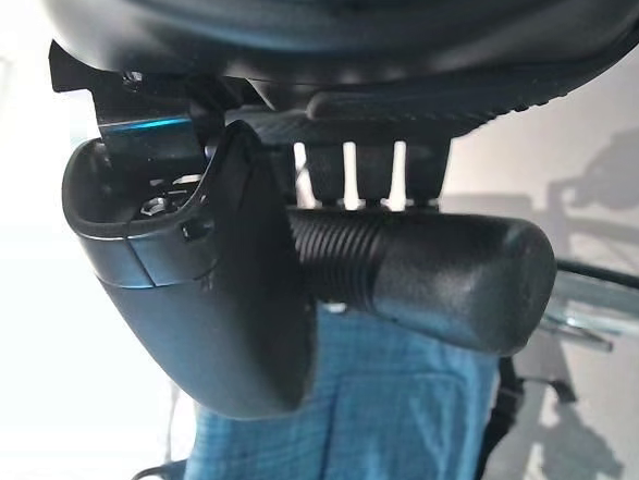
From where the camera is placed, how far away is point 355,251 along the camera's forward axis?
9.3cm

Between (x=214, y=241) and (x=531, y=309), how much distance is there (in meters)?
0.073

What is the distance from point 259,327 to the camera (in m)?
0.065

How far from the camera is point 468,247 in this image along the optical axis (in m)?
0.076

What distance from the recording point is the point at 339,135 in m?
0.083

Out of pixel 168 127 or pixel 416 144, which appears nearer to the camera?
pixel 168 127

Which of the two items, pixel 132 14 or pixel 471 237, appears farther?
pixel 471 237

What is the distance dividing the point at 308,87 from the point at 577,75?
5.1cm

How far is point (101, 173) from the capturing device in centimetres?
5.6

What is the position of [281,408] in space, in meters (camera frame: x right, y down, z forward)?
(-0.009, 0.040, 0.076)

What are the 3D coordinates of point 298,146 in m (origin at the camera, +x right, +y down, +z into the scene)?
(-0.007, -0.030, 0.106)

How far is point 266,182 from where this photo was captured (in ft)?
0.215

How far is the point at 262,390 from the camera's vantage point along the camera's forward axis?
7.1 cm

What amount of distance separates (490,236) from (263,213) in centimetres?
5.3

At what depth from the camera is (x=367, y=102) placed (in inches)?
2.53

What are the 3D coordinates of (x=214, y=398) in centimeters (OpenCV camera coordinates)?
(-2.3, 3.5, 7.2)

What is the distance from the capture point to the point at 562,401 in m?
0.632

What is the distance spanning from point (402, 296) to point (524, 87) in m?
0.050

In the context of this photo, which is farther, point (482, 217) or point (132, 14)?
point (482, 217)

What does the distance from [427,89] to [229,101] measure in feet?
0.122

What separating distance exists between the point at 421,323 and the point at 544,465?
2.743 feet
